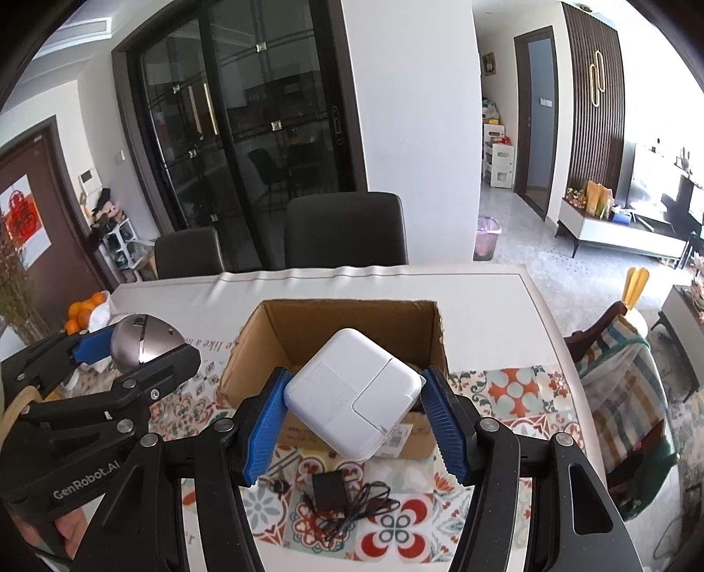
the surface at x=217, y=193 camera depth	61.3 inches
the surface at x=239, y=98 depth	42.8 inches
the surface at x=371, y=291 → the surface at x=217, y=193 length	61.1 inches
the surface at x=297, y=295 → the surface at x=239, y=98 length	52.3 inches
